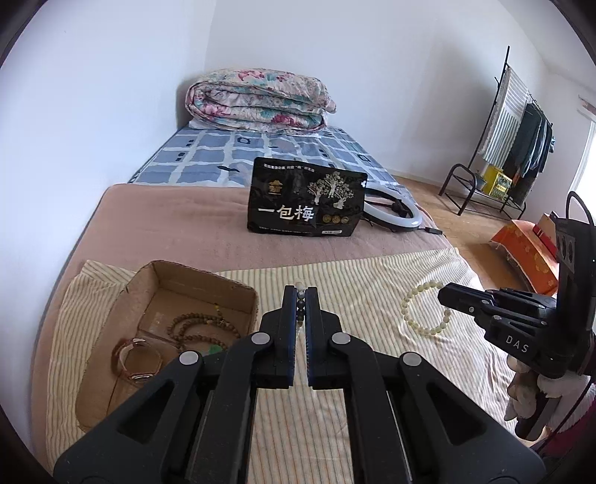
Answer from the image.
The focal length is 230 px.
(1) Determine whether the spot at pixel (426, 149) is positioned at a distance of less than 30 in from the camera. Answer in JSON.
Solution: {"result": false}
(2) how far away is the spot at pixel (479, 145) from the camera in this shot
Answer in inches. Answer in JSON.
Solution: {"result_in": 53.4}
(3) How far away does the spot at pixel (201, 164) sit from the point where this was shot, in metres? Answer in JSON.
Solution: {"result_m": 0.676}
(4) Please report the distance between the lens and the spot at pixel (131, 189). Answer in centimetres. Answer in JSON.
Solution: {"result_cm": 46.0}
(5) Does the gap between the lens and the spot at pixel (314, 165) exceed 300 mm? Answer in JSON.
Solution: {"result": true}
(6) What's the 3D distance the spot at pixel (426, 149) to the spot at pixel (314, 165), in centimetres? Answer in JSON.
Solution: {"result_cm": 188.8}
